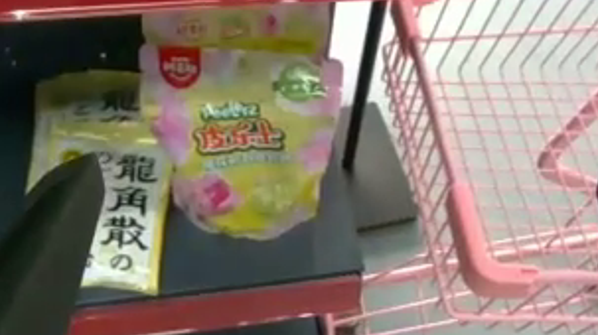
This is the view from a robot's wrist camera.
**Question:** Who's farther from the camera here, the surface at x=121, y=227 or the surface at x=304, y=111?
**Answer:** the surface at x=121, y=227

**Question:** Who's farther from the camera here, the surface at x=338, y=205 or the surface at x=196, y=172?
**Answer:** the surface at x=338, y=205

**Question:** depth of the surface at x=137, y=302
**Answer:** approximately 24.3 inches

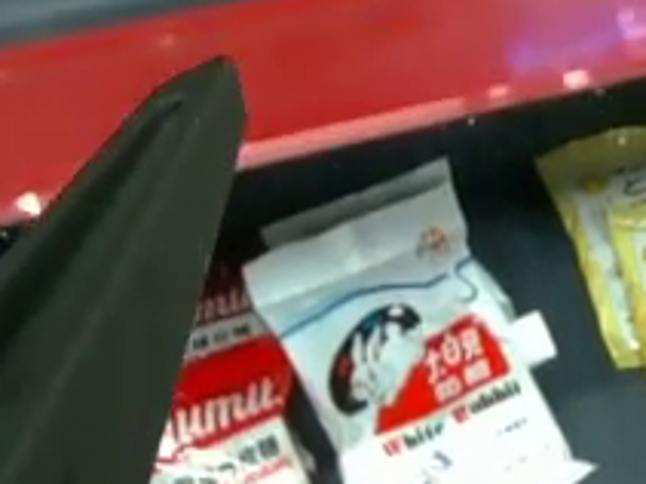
**Question:** Who's farther from the camera here, the surface at x=592, y=71 or the surface at x=264, y=473?
**Answer:** the surface at x=264, y=473

**Question:** depth of the surface at x=310, y=301
**Answer:** approximately 25.3 inches

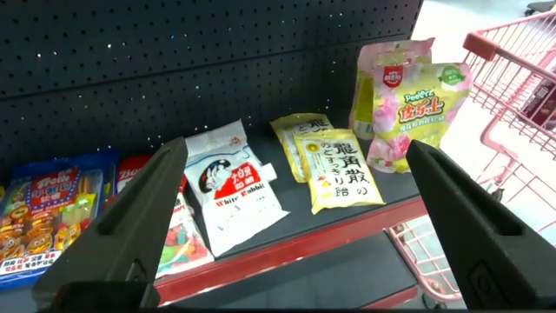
**Question:** Who's farther from the camera here, the surface at x=232, y=264 or the surface at x=201, y=103?
**Answer:** the surface at x=201, y=103

**Question:** depth of the snack bags at x=334, y=169
**Answer:** approximately 21.2 inches

